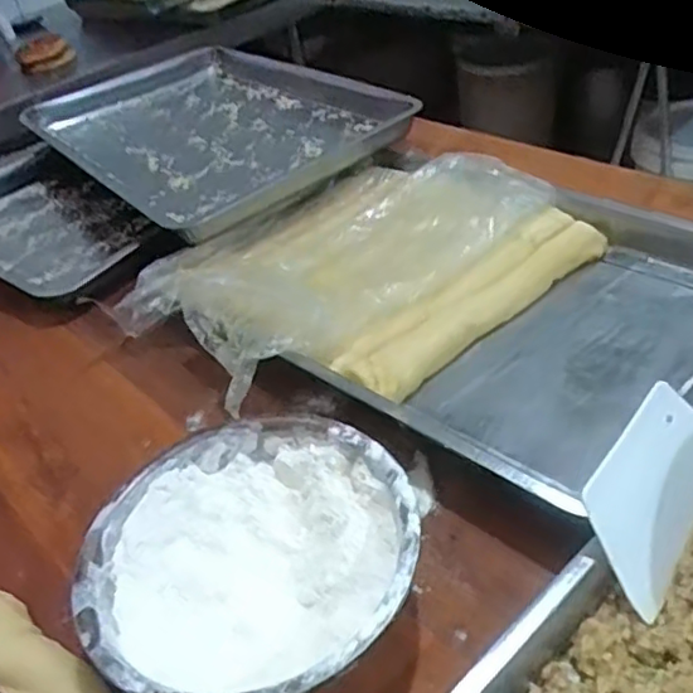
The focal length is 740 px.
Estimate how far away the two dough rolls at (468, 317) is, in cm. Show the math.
Opposite edges: (358, 383), (582, 221)
Real size ~ 27.6 cm
Size in the image = sqrt((582 - 358)**2 + (383 - 221)**2) = 276 px
Distance = focal length * real size / size in the image = 740 * 27.6 / 276 = 74.0 cm
